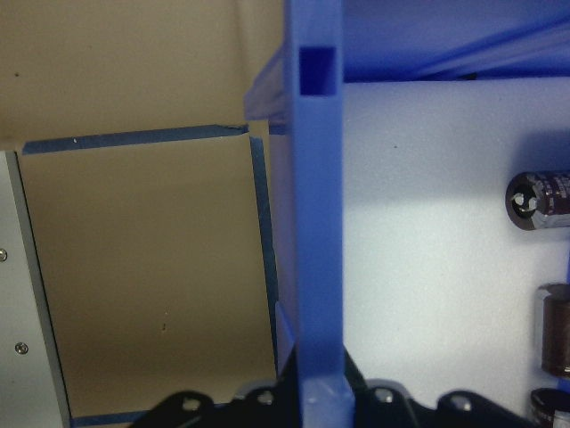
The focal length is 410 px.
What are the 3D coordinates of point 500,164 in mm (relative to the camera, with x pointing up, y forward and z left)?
(36, 305, -157)

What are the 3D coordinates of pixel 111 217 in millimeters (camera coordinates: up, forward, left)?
(-3, 334, 143)

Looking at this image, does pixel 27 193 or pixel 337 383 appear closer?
pixel 337 383

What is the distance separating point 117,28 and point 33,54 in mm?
68

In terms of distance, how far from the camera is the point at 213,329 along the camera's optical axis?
0.351 metres

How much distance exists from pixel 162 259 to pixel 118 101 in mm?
130

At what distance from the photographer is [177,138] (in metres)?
0.325

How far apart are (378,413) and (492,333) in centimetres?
27.4

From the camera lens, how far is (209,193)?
1.090ft

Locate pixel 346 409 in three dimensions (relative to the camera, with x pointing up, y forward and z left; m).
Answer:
(-0.054, 0.114, -0.016)

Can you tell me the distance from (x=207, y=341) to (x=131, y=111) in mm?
199

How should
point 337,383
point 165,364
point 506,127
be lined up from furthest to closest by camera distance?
point 165,364
point 506,127
point 337,383

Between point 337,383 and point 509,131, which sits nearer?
point 337,383

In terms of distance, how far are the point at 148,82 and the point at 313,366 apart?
0.274 m

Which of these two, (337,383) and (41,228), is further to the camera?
(41,228)

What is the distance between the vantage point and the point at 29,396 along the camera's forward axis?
34.6 cm

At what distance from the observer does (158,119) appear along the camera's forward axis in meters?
0.322

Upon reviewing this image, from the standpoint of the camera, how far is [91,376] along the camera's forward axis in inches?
14.04

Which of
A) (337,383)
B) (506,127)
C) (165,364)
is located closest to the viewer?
(337,383)

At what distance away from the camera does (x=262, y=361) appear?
35.7cm

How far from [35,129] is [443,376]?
0.383m

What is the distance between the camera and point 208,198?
0.333 m

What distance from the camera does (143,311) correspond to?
1.140 ft
